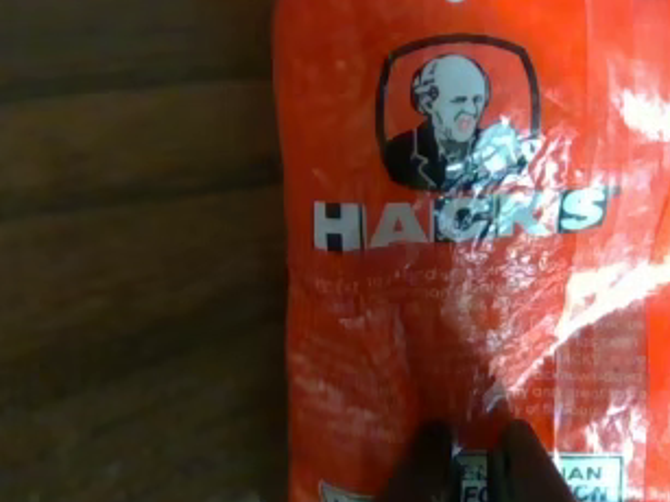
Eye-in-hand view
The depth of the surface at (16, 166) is 9.5 centimetres.
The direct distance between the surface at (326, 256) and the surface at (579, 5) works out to 4.1 centimetres.
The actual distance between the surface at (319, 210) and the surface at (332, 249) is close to 0.5 centimetres.
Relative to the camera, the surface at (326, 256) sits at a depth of 8.5 centimetres.
